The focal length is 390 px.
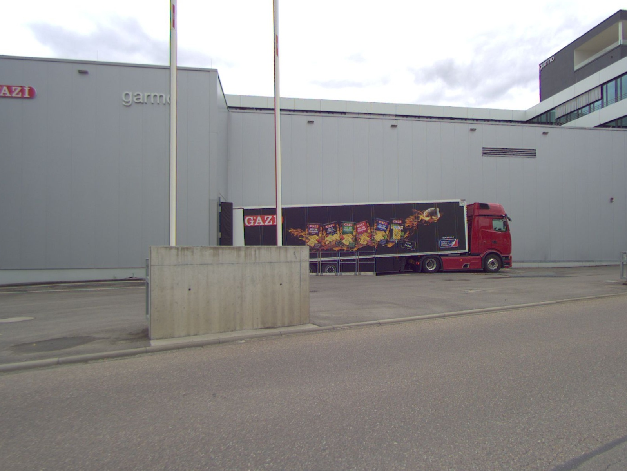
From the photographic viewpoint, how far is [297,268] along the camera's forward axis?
7012 millimetres

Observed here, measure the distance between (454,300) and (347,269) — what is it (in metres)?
10.1

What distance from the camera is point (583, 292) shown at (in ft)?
35.2

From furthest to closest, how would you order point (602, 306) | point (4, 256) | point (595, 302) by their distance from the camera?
point (4, 256)
point (595, 302)
point (602, 306)

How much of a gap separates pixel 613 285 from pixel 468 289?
531 centimetres

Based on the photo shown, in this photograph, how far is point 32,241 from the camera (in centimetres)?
1741

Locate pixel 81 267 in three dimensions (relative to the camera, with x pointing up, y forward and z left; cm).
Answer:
(-137, 1768, 1040)

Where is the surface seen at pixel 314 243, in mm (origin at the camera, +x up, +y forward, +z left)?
(-388, 20424, -45)

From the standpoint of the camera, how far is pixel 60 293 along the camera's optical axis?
469 inches

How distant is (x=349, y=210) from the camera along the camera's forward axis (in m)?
20.6

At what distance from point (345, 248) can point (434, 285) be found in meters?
7.88

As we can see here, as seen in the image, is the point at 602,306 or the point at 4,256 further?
the point at 4,256

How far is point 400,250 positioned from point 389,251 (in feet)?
1.98

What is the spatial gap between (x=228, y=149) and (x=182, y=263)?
62.1 feet

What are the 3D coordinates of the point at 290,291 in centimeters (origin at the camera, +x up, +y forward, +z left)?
(-96, 693, 40)

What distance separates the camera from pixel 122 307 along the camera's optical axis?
28.7 feet

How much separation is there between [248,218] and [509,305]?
13854 millimetres

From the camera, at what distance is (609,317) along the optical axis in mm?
7613

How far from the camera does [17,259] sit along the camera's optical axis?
17.4m

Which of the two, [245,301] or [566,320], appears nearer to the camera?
[245,301]

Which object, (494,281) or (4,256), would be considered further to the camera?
(4,256)

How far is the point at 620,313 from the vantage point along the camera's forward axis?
804cm

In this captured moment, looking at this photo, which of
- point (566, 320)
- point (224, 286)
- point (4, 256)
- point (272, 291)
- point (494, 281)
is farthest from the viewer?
point (4, 256)
